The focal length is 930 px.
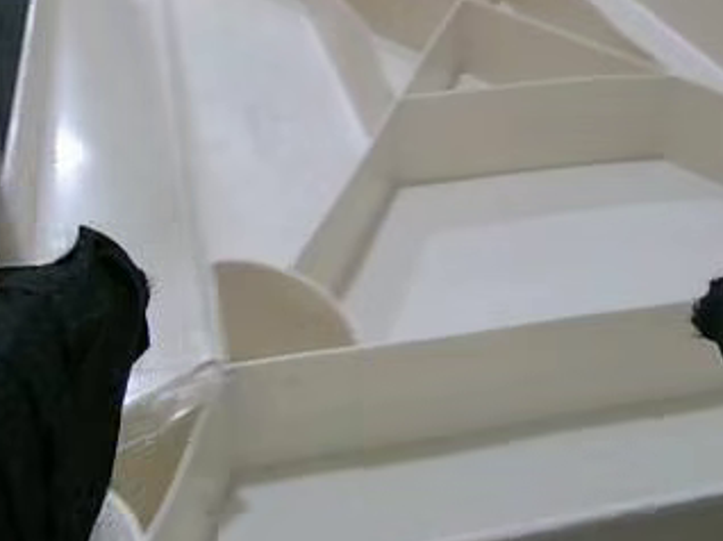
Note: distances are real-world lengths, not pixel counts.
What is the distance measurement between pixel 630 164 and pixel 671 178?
0.014 m

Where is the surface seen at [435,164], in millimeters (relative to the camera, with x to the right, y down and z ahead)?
(23, -33, 284)

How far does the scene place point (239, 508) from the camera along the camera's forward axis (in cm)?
18.2

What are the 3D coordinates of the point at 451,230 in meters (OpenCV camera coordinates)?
(0.026, -0.012, 0.267)

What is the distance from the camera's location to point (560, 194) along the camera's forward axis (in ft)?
0.926

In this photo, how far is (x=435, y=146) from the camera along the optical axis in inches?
11.05

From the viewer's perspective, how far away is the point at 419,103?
0.272 meters

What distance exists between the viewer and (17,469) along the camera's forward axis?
7.2cm

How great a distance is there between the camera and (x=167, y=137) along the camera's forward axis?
29.7 cm

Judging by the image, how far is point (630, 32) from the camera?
0.400 metres

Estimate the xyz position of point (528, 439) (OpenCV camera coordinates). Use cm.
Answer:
(3.5, 3.5, 19.7)

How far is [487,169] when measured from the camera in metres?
0.289

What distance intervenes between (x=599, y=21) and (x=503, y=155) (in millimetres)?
103

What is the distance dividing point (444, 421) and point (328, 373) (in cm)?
3.0

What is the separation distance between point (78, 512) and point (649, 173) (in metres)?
0.243

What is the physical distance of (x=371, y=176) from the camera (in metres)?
0.267

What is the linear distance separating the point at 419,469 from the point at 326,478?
1.9cm
